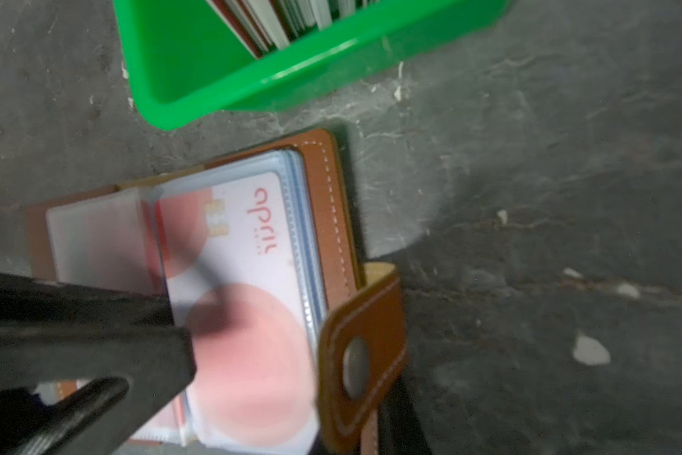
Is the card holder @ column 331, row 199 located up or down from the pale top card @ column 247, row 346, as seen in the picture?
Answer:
up
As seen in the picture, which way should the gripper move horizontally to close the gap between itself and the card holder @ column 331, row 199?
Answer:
left
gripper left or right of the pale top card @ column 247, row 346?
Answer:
right
